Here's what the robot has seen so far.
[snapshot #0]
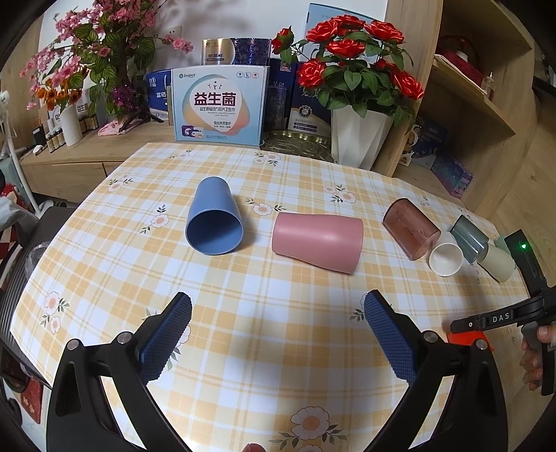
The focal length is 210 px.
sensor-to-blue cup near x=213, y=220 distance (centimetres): 29.9
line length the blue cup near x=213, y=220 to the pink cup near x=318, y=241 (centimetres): 15.2
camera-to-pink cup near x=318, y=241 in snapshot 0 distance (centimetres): 24.2
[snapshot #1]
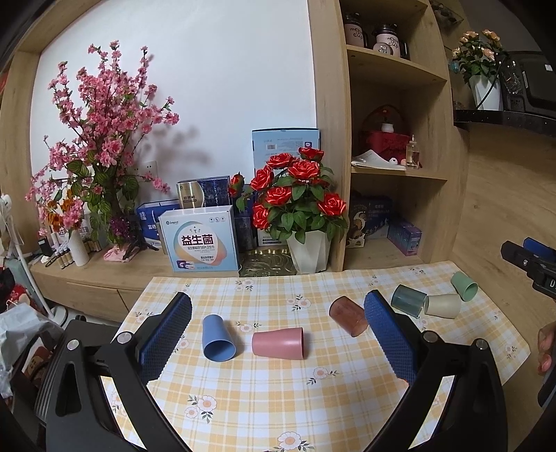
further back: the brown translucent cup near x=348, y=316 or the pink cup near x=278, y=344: brown translucent cup
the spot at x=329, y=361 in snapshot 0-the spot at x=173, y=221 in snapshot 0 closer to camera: spot at x=329, y=361 in snapshot 0
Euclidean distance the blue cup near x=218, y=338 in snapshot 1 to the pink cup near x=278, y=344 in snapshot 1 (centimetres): 12.3
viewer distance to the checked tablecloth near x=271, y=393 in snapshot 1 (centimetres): 32.9
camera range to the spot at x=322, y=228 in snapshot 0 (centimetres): 24.3
